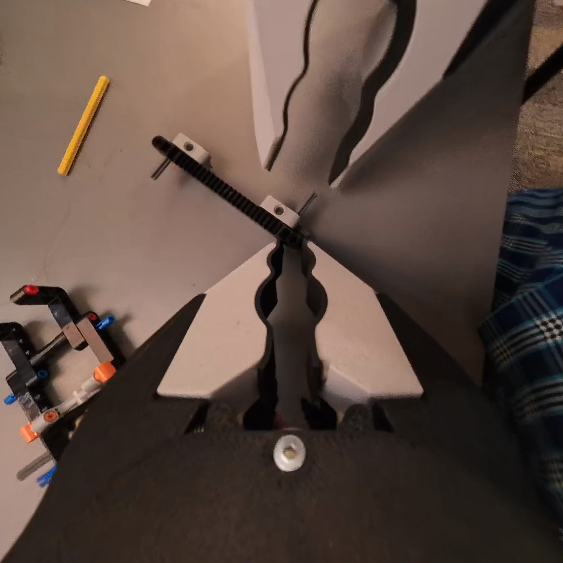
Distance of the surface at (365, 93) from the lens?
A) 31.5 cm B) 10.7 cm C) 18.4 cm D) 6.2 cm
B)
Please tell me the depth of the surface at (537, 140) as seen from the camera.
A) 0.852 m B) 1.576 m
A)
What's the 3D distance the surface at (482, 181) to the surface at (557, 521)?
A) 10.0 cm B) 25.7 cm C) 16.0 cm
C)
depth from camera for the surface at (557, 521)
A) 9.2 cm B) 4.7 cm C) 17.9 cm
A)
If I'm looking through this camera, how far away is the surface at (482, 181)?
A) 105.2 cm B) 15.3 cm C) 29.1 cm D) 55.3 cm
B)
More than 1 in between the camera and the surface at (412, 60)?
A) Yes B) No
A)
